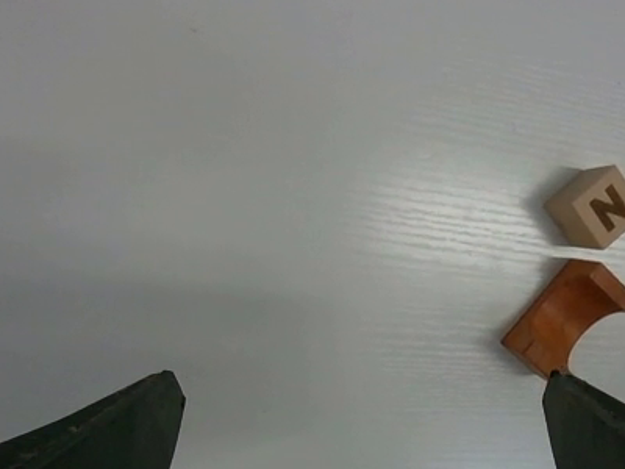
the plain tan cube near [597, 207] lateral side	right
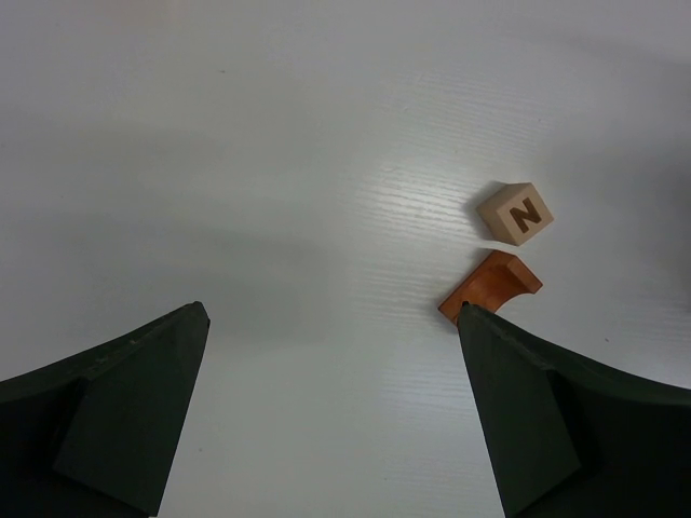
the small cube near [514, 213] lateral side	right
